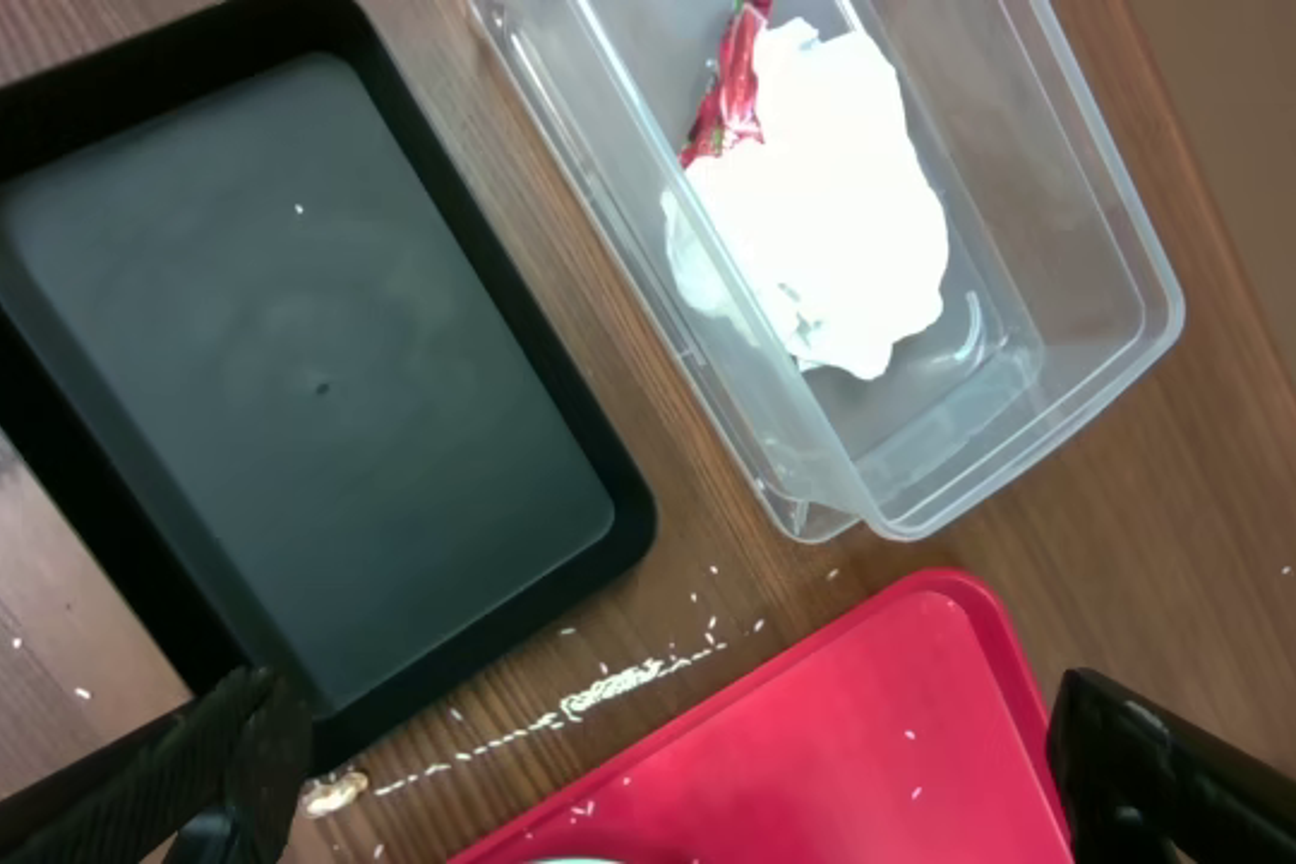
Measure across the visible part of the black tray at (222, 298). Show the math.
Physical size: about 27.7 cm
Opposite edges: (79, 63), (452, 685)
Apparent size = sqrt((452 - 79)^2 + (685 - 63)^2) = 725 px
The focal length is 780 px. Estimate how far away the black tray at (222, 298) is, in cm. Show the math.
Distance from the camera = focal length * physical size / apparent size = 780 * 27.7 / 725 = 29.8 cm
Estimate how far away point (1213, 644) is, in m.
0.48
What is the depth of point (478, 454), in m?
0.35
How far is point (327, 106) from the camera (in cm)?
33.3
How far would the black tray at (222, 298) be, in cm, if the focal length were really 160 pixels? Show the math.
Distance from the camera = focal length * physical size / apparent size = 160 * 27.7 / 725 = 6.1 cm
